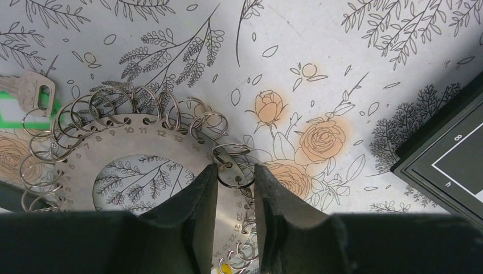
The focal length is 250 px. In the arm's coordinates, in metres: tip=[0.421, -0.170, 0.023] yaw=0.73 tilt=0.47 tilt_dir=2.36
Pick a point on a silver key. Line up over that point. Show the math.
Silver key: pixel (31, 88)
Where the gripper would land: (239, 164)
Gap right in the image: about -0.121 m
Gap up in the image: about 0.048 m
Image right, in the arm's axes = (cos(yaw), sin(yaw)) = (cos(0.73), sin(0.73)) = (0.745, 0.667)
Image up, in the arm's axes = (-sin(yaw), cos(yaw)) = (-0.667, 0.745)
Move = gap right * image right + gap up * image up = -0.121 * (0.745, 0.667) + 0.048 * (-0.667, 0.745) = (-0.122, -0.045) m
Goal = tip + move = (0.421, -0.170) + (-0.122, -0.045) = (0.299, -0.215) m
Length of the move = sqrt((-0.122)^2 + (-0.045)^2) = 0.130 m
Lined up to begin with (within 0.02 m)? 0.130 >= 0.02, so no
